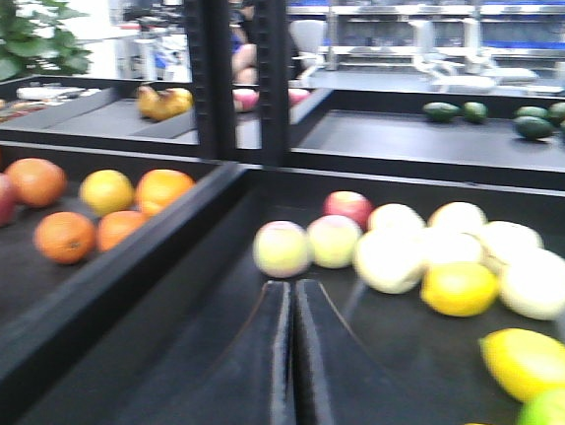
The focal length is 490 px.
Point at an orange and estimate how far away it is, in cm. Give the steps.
Location: (65, 236)
Edge pixels: (62, 263), (66, 211)
Apparent span = √((66 - 62)² + (263 - 211)²) = 52 px
Real span ≈ 7.4 cm
Depth = focal length · real span / apparent span = 490 · 7.4 / 52 = 69.7 cm
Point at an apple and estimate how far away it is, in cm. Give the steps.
Location: (334, 234)
Edge pixels: (334, 215), (334, 268)
Apparent span = 268 - 215 = 53 px
Real span ≈ 7.7 cm
Depth = focal length · real span / apparent span = 490 · 7.7 / 53 = 71.2 cm
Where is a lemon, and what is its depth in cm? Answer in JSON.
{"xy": [529, 362], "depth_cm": 44.5}
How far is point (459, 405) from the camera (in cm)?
46.3
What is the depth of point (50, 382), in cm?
44.8
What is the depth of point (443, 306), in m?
0.577
